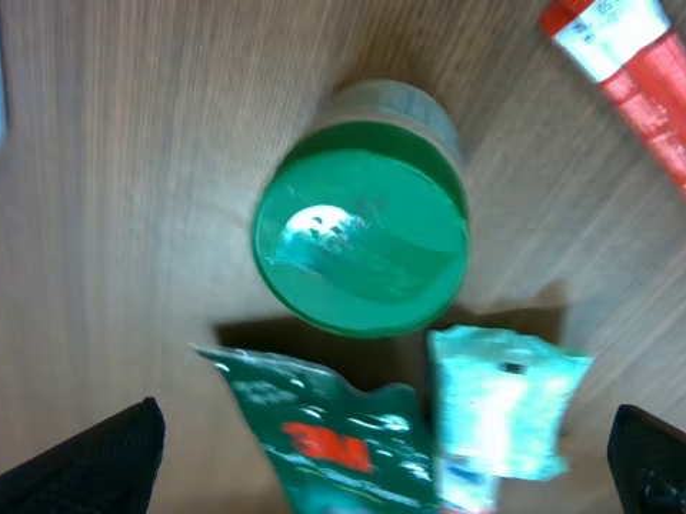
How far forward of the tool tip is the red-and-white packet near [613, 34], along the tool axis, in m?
0.112 metres from the fingertips.
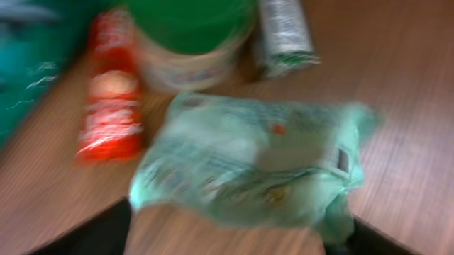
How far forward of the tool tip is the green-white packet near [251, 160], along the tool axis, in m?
0.056 metres from the fingertips.
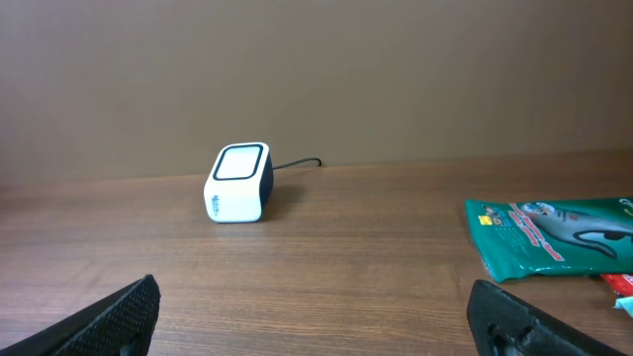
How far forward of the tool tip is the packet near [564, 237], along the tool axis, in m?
0.224 metres from the fingertips.
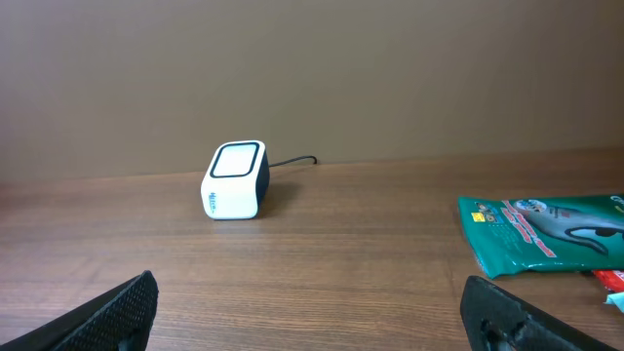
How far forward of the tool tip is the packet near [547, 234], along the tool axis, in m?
0.225 metres from the fingertips.
